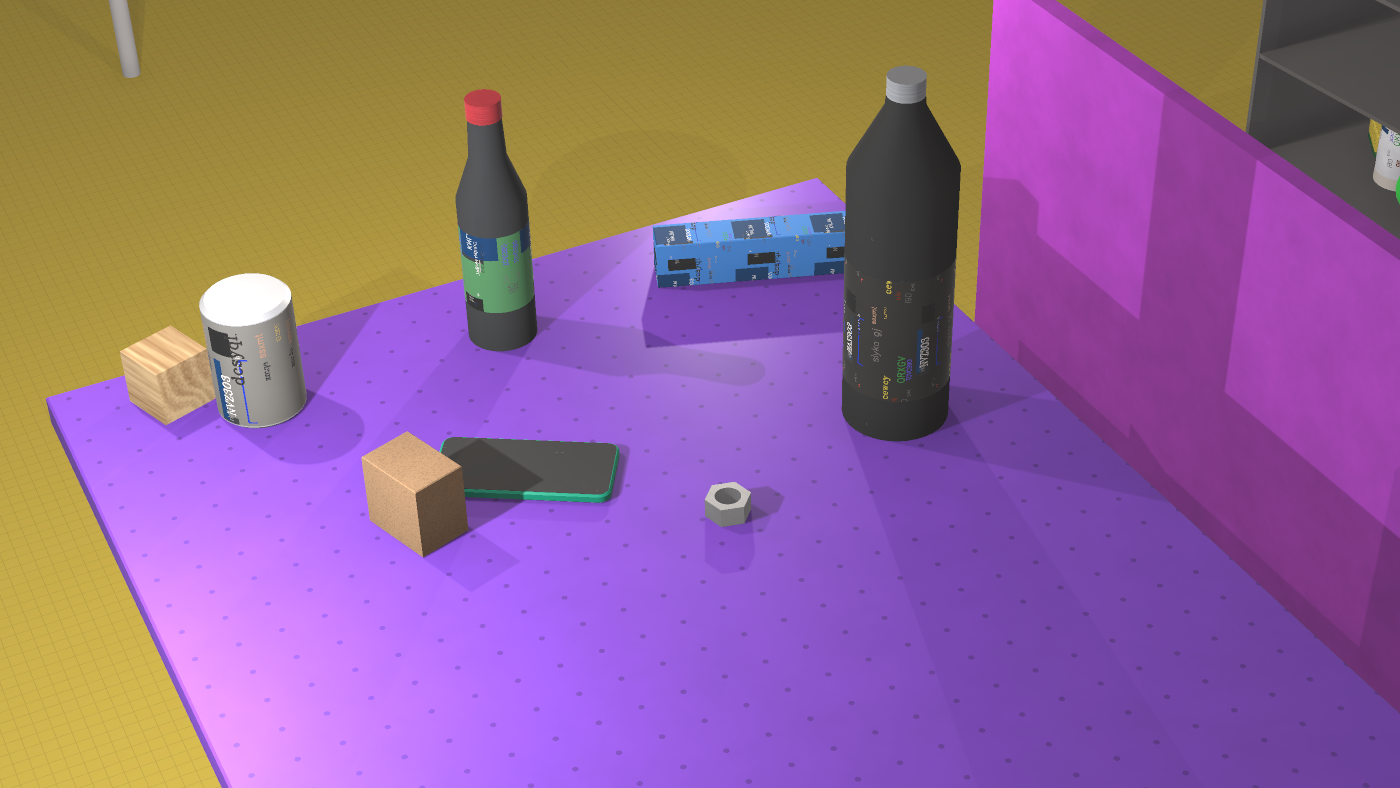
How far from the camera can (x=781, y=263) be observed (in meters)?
2.048

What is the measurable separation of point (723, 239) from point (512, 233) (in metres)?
0.214

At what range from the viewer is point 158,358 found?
188.8cm

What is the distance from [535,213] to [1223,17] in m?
1.242

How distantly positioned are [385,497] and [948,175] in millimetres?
495

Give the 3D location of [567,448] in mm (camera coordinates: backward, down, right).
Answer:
(-1848, 44, -107)

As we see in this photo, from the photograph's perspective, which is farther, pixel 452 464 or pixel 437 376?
pixel 437 376

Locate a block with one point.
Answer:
[168, 375]

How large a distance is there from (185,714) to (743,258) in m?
0.887

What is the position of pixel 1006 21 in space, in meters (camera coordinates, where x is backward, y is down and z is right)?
(-2.188, -0.356, 0.293)

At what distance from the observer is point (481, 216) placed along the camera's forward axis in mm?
1895

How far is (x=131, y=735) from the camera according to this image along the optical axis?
8.104 ft

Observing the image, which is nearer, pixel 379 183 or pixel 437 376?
pixel 437 376

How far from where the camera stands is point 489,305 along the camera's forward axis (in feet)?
6.388

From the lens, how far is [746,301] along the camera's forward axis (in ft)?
6.656

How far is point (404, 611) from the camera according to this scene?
5.593 ft

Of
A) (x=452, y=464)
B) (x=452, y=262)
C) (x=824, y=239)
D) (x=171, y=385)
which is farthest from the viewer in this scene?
(x=452, y=262)

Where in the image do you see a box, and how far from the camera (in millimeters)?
(415, 493), 1716 millimeters

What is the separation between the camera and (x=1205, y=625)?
5.489ft
